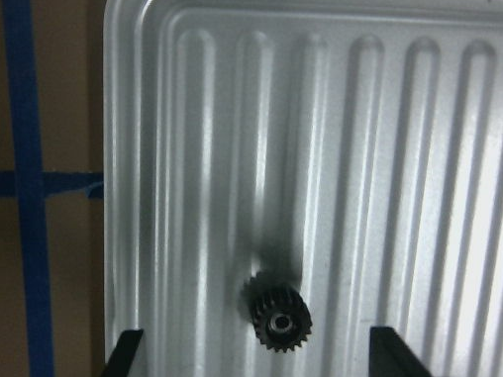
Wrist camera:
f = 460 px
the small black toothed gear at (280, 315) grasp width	0.8 inches
